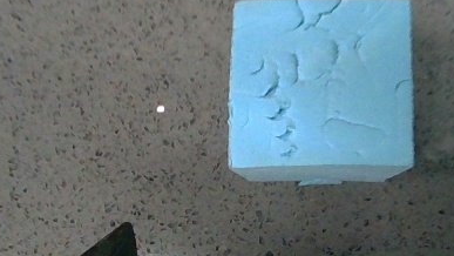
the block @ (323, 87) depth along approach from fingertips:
60 millimetres
